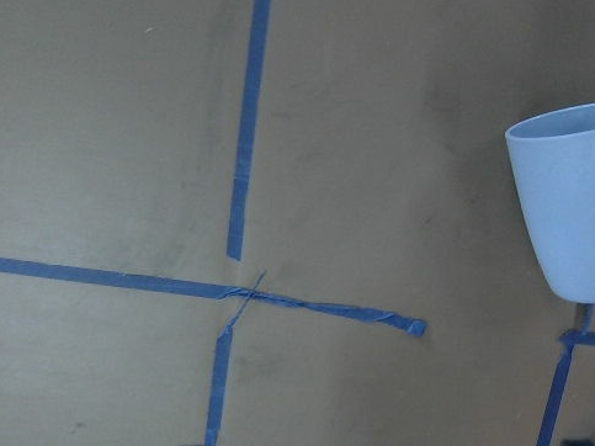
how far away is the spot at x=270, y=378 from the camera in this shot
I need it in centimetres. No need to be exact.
40 cm.

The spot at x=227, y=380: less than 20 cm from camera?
No.

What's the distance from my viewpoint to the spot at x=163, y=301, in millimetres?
390 mm.

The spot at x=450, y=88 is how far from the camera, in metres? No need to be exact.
0.36 m.

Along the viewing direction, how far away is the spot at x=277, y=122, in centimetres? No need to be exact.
37 cm.

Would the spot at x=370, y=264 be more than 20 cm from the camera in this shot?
Yes.

